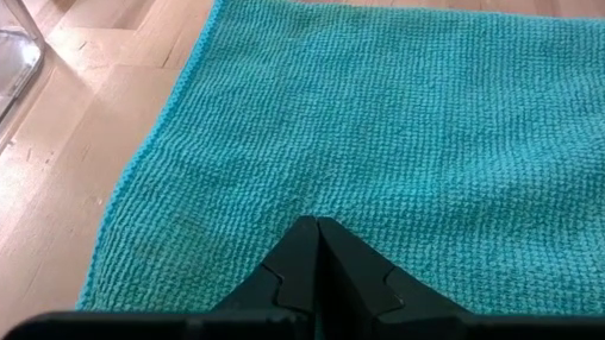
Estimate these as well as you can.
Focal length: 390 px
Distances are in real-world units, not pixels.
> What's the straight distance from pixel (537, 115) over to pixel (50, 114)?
About 15.9 centimeters, straight-line.
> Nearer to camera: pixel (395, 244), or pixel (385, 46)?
The nearer one is pixel (395, 244).
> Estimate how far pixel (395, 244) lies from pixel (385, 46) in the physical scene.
Just about 7.1 centimeters.
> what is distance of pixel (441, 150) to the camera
Depth: 11.6 centimeters.
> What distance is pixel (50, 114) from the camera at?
Looks like 12.9 centimeters.
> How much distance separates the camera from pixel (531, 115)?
Looks like 12.0 centimeters.
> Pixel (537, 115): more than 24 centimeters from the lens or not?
nope
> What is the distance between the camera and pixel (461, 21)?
Approximately 13.7 centimeters.
